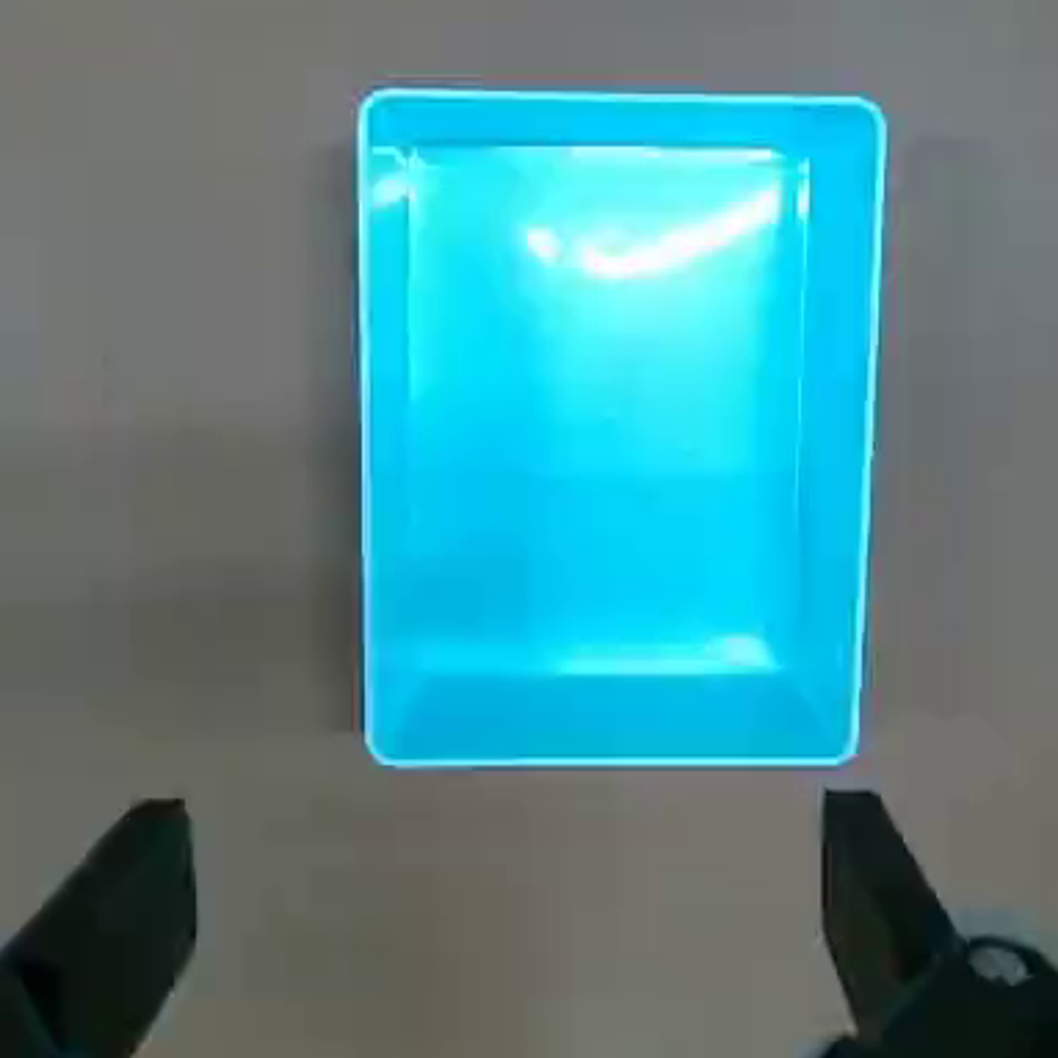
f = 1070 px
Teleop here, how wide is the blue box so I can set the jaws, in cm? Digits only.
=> 24.5
